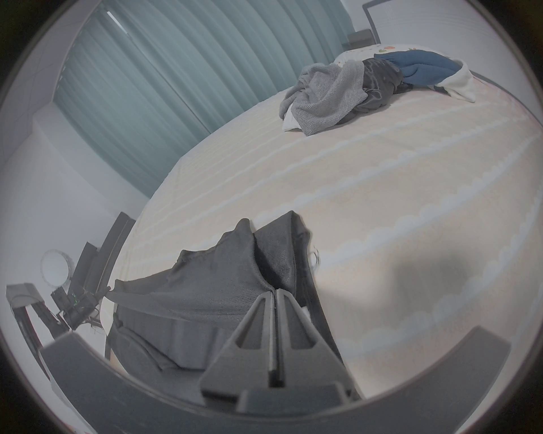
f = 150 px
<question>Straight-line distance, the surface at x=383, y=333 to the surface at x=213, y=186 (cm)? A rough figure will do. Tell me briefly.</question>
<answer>The distance from the surface at x=383, y=333 to the surface at x=213, y=186 is 38 centimeters.</answer>
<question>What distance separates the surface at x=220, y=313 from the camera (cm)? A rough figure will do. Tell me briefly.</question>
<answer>In camera coordinates, the surface at x=220, y=313 has a depth of 13 centimeters.</answer>
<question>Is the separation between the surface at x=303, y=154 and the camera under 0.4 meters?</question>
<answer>Yep.</answer>
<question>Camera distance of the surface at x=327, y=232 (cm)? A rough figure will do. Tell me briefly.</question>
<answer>The estimated depth of the surface at x=327, y=232 from the camera is 14 centimeters.</answer>
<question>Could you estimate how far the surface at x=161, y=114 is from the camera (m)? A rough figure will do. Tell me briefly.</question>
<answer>The z-distance from the camera to the surface at x=161, y=114 is 1.09 meters.</answer>
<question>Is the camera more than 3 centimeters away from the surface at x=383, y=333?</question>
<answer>Yep.</answer>
